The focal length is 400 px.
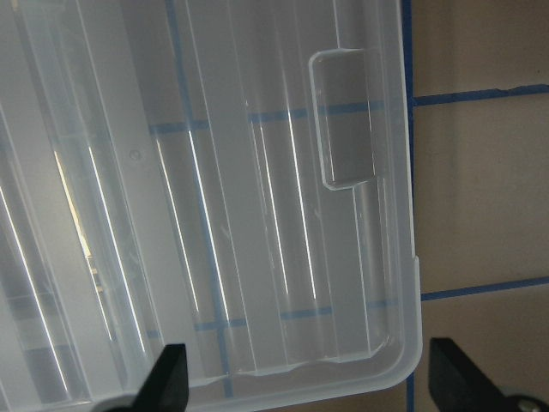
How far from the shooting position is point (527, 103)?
446 millimetres

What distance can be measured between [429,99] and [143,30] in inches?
12.15

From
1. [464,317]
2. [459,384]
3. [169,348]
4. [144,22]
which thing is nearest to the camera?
[459,384]

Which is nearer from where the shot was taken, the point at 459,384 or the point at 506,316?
the point at 459,384

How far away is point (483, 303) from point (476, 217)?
0.118 metres

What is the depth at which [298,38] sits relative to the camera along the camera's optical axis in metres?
0.409

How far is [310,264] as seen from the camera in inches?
18.67

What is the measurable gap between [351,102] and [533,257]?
30.7 cm

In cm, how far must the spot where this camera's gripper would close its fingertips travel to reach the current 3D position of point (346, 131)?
31.6

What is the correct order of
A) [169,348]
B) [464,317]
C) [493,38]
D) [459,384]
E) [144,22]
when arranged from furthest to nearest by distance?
[464,317]
[493,38]
[144,22]
[169,348]
[459,384]

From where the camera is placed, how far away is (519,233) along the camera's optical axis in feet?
1.595

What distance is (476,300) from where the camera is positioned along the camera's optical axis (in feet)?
1.661

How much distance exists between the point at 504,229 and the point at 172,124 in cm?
41.0

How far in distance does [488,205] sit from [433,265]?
0.097 meters

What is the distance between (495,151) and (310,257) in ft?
0.807

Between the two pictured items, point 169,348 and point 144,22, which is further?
point 144,22

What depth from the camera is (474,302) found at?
19.95 inches

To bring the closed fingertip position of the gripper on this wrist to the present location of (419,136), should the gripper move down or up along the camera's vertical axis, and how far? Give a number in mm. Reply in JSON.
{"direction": "up", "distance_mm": 136}

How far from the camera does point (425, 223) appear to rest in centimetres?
47.4

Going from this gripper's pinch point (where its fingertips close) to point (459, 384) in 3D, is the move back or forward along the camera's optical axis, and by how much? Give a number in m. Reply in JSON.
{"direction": "back", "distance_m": 0.038}

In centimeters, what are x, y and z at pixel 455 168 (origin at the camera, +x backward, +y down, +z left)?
(-45.9, -4.0, -20.3)

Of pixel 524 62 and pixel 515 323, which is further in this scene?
pixel 515 323

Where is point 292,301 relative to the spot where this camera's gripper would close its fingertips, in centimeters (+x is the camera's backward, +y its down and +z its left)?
(-32.5, 6.0, -0.4)

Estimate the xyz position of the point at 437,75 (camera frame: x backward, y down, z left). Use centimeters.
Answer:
(-43.0, -13.8, -17.2)

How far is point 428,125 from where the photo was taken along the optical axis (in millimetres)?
443

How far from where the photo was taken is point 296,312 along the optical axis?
1.600 ft

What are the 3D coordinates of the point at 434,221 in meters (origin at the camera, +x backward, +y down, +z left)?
(-0.473, 0.021, -0.185)
